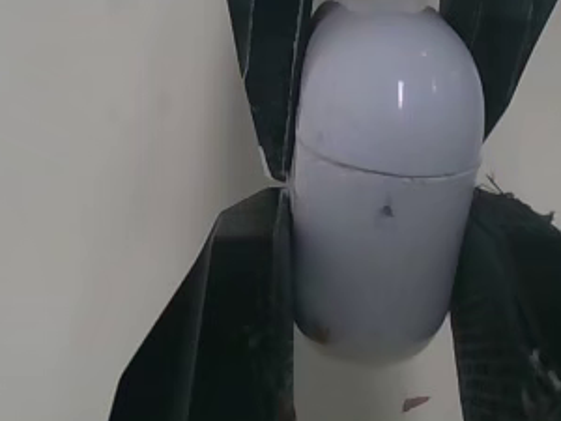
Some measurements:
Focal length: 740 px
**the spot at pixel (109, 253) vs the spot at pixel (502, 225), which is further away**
Farther: the spot at pixel (109, 253)

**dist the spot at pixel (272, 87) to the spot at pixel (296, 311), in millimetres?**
They're about 28 millimetres apart.

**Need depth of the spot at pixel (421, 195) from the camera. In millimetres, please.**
Around 75 millimetres.

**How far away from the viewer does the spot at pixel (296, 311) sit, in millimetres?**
The camera is 87 millimetres from the spot at pixel (296, 311).

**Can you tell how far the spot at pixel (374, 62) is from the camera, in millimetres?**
About 75 millimetres.

